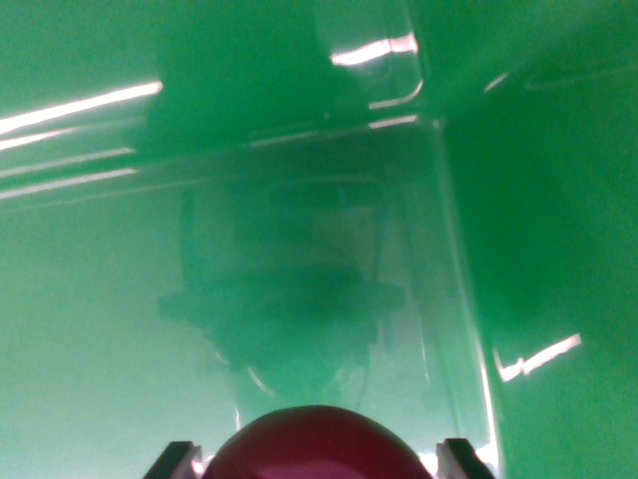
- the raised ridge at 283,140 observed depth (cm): 21.4
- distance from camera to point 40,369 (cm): 21.3
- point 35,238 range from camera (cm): 20.9
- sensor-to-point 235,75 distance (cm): 19.6
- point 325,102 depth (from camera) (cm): 20.9
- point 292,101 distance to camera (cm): 20.7
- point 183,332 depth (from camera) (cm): 21.7
